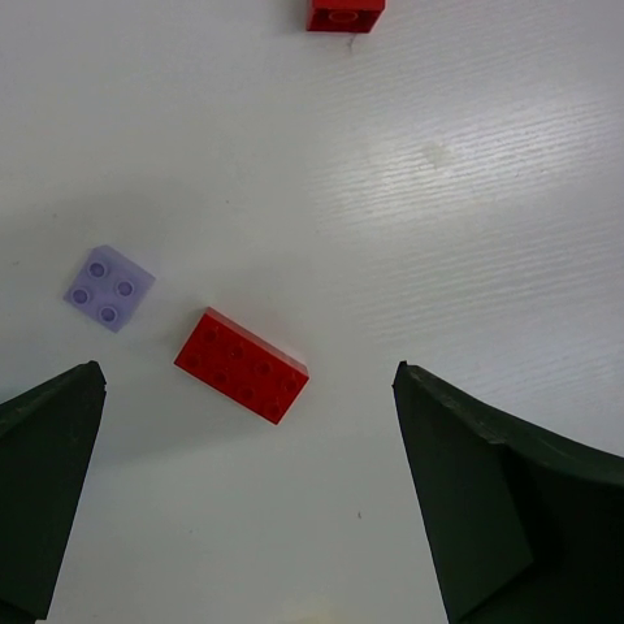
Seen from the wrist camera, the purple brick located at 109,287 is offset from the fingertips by 7.2 cm left.
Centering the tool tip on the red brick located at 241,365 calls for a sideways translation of 0.7 cm left.
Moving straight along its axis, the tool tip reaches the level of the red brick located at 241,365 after 6.5 cm.
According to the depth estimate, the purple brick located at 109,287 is 25.1 cm from the camera.
